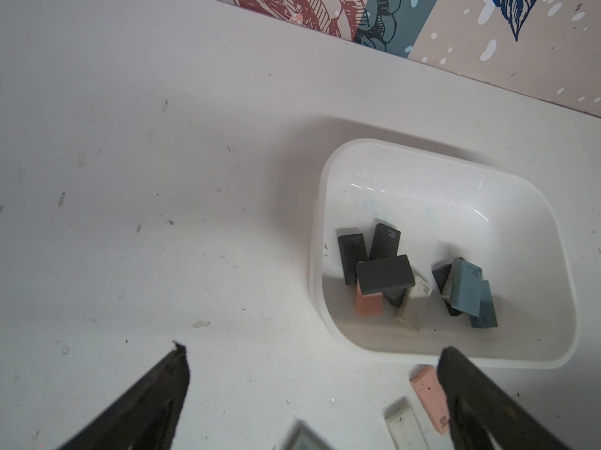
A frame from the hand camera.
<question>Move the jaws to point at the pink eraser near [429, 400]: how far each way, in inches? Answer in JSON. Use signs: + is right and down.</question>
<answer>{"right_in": 4.2, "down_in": 6.2}</answer>
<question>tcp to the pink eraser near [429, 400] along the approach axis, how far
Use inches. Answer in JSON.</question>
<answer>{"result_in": 2.9}</answer>
